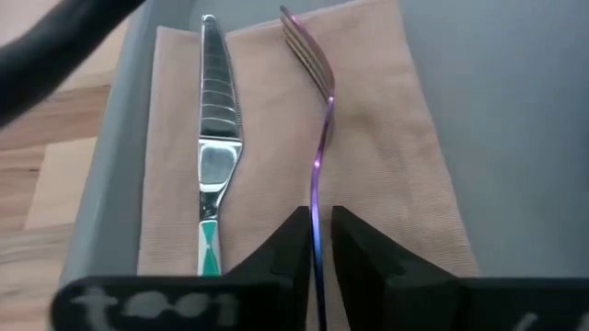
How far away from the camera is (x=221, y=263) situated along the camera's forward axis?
10.7 centimetres

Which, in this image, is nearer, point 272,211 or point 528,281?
point 528,281

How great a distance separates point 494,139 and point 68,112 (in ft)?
0.674

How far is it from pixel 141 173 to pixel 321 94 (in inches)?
3.28

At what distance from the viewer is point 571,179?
10.9 centimetres

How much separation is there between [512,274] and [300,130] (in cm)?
9.2

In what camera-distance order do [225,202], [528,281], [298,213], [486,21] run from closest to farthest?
1. [528,281]
2. [298,213]
3. [225,202]
4. [486,21]

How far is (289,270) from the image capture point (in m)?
0.062

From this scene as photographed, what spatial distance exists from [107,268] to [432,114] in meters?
0.140

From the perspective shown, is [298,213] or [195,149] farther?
[195,149]

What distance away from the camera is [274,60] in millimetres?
143

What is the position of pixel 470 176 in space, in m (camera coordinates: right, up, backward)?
(0.067, -0.003, -0.114)

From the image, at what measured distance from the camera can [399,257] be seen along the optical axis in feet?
0.221

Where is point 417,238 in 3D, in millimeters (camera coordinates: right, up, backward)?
(42, -24, -103)

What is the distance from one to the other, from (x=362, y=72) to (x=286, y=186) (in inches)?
2.42

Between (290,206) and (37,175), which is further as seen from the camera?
(37,175)

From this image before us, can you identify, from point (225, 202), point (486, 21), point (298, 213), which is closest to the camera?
point (298, 213)

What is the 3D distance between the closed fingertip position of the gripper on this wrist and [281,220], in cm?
1.6

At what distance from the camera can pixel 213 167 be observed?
12.2cm

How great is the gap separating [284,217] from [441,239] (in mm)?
56

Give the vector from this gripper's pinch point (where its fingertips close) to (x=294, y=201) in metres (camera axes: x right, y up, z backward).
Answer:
(-0.011, 0.006, -0.005)

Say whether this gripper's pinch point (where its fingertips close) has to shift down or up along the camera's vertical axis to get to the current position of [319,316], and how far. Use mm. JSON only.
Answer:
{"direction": "down", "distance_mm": 27}

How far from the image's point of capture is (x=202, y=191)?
118 mm

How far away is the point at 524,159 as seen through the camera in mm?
115

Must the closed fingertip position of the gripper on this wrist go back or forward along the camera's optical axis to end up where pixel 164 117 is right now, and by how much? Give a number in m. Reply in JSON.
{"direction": "forward", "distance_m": 0.025}

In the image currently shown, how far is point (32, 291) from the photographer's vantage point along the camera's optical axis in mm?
121

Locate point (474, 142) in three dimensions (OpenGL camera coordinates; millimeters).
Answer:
(72, 10, -120)
